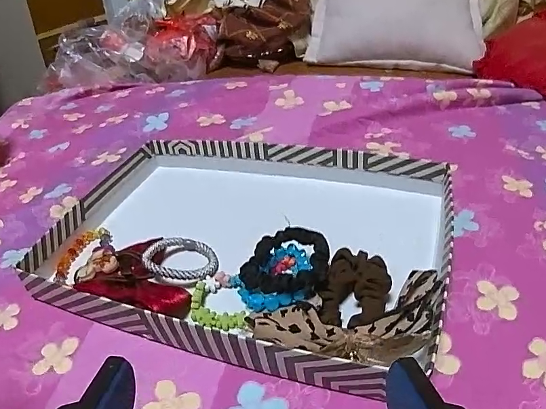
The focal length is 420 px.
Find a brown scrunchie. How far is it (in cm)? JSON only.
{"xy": [357, 275], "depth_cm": 28.4}
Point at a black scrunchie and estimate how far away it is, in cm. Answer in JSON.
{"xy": [251, 275], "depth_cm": 28.4}
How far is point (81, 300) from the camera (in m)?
0.291
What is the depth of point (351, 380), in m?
0.222
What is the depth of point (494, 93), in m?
0.518
